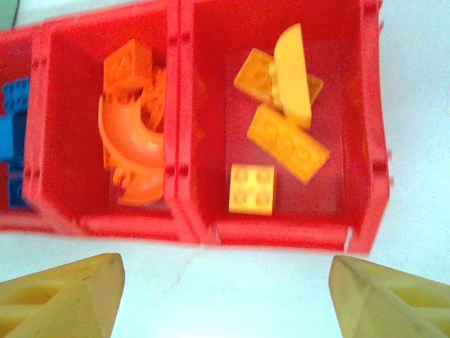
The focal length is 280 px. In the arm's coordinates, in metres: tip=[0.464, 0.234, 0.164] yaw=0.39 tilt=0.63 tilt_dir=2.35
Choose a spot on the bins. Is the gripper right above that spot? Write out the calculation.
Bins: at (281, 236)
Where the gripper would land: (265, 233)
Error right in the picture ~ 0.011 m
Error up in the picture ~ -0.002 m
Picture right, in the arm's axes = (cos(yaw), sin(yaw)) = (cos(0.39), sin(0.39)) = (0.925, 0.380)
Picture up, in the arm's axes = (-sin(yaw), cos(yaw)) = (-0.380, 0.925)
Move = error right * picture right + error up * picture up = 0.011 * (0.925, 0.380) + (-0.002) * (-0.380, 0.925) = (0.011, 0.002) m
New position = tip + move = (0.464, 0.234) + (0.011, 0.002) = (0.475, 0.236) m
Distance to move = sqrt(0.011**2 + 0.002**2) = 0.011 m
Lined up (within 0.02 m)? 0.011 < 0.02, so yes
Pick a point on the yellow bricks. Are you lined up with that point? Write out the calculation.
Yellow bricks: at (285, 141)
Where the gripper would land: (265, 233)
Error right in the picture ~ 0.014 m
Error up in the picture ~ 0.068 m
Picture right, in the arm's axes = (cos(yaw), sin(yaw)) = (cos(0.39), sin(0.39)) = (0.925, 0.380)
Picture up, in the arm's axes = (-sin(yaw), cos(yaw)) = (-0.380, 0.925)
Move = error right * picture right + error up * picture up = 0.014 * (0.925, 0.380) + 0.068 * (-0.380, 0.925) = (-0.013, 0.068) m
New position = tip + move = (0.464, 0.234) + (-0.013, 0.068) = (0.451, 0.302) m
Distance to move = sqrt((-0.013)**2 + 0.068**2) = 0.069 m
Lined up (within 0.02 m)? 0.069 >= 0.02, so no
